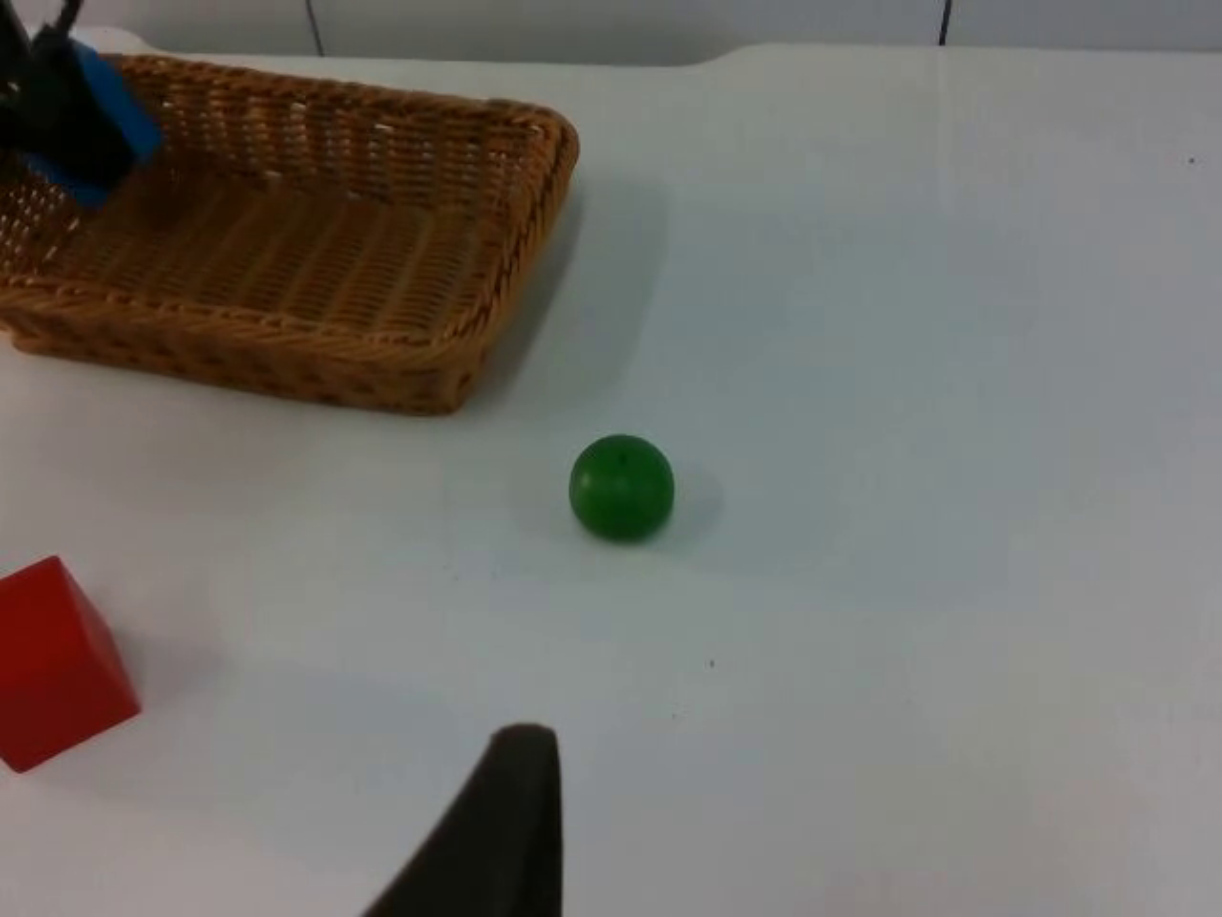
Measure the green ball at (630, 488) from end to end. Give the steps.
True size ≈ 4.1 cm
Edge pixels: (569, 488), (673, 488)
Size in pixels = 673 - 569 = 104 px
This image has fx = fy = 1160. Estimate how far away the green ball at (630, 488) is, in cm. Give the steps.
Depth = focal length · true size / size in pixels = 1160 · 4.1 / 104 = 45.7 cm
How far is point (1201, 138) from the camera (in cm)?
63.3
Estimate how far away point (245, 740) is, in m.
0.43
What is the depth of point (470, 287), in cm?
57.0
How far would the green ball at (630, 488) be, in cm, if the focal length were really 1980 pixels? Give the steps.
Depth = focal length · true size / size in pixels = 1980 · 4.1 / 104 = 78.1 cm
